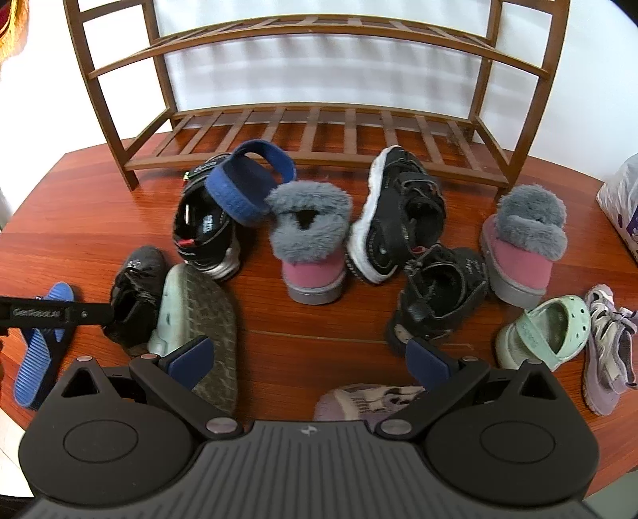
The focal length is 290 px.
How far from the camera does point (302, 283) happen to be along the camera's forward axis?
30.3cm

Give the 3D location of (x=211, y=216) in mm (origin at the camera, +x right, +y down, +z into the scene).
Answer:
(-116, -58, 332)

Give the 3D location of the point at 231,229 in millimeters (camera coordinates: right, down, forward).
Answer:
(-89, -42, 324)

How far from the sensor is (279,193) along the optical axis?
0.951 feet

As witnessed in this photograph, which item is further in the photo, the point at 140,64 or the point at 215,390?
the point at 140,64

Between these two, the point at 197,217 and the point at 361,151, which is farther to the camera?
the point at 361,151

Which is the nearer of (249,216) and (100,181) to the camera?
(249,216)

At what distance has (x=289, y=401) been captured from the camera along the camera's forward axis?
269 millimetres

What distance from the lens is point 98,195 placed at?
1.608 feet

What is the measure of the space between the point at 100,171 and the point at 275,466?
2.475 feet

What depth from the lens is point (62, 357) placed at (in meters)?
0.284

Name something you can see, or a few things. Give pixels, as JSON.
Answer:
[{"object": "two-tier wooden shoe rack", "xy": [319, 136]}, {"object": "white bag", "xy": [622, 204]}, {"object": "lilac sneaker", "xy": [610, 347]}]

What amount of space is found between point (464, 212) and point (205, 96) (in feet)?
1.904

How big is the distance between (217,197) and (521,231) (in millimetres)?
291

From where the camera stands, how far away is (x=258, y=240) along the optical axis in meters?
0.394

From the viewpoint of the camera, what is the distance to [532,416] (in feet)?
0.160

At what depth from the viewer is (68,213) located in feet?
1.531

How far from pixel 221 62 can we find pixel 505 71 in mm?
595
